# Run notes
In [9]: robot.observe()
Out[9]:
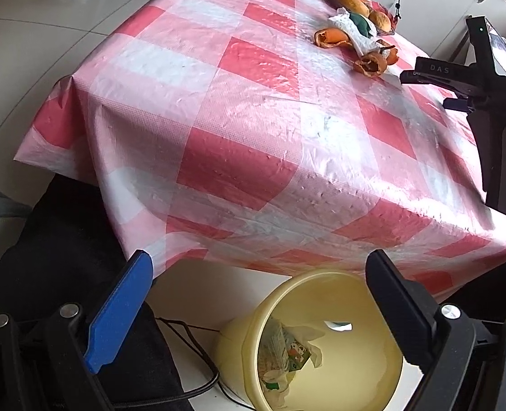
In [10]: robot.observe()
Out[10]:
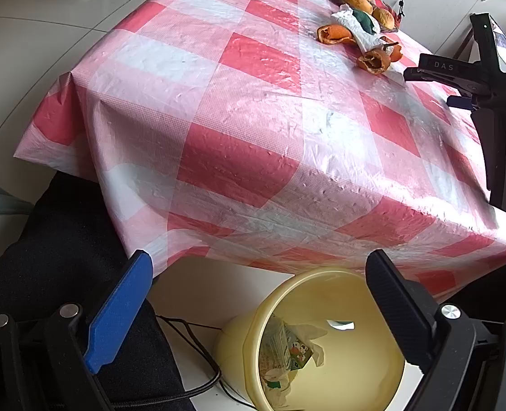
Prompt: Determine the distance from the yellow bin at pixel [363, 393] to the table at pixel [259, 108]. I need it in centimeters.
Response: 38.6 cm

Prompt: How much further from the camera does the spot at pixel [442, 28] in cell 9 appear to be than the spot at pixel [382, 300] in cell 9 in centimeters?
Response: 89.7 cm

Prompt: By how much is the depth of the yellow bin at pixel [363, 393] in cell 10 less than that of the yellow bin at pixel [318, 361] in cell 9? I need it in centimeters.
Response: 11.8 cm

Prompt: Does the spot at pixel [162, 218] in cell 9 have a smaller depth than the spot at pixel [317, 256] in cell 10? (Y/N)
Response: Y

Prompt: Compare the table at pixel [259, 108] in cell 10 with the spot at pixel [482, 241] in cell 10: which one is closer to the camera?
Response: the table at pixel [259, 108] in cell 10

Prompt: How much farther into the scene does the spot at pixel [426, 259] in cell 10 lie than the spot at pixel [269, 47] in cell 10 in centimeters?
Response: 5.2 cm

